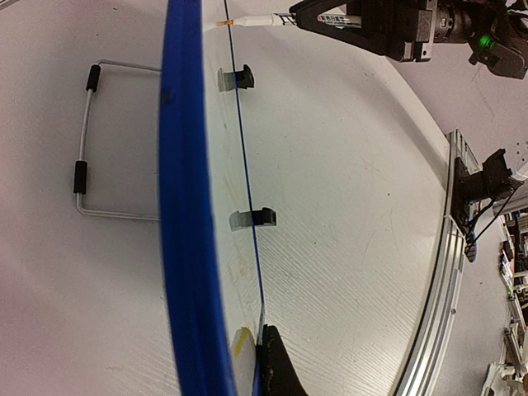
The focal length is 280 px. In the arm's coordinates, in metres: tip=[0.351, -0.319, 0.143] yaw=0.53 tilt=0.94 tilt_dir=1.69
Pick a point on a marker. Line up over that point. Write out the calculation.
Marker: pixel (272, 20)
Where the gripper would land: (176, 314)
Gap right in the image ~ 0.015 m
Gap up in the image ~ 0.195 m
Image right, in the arm's axes = (cos(yaw), sin(yaw)) = (cos(0.53), sin(0.53)) = (0.863, 0.506)
Image up, in the arm's axes = (-sin(yaw), cos(yaw)) = (-0.506, 0.863)
Move = gap right * image right + gap up * image up = 0.015 * (0.863, 0.506) + 0.195 * (-0.506, 0.863) = (-0.086, 0.176) m
Goal = tip + move = (0.351, -0.319) + (-0.086, 0.176) = (0.265, -0.143) m
Length of the move = sqrt((-0.086)**2 + 0.176**2) = 0.196 m
Lined up before moving (within 0.02 m)? 0.196 >= 0.02, so no
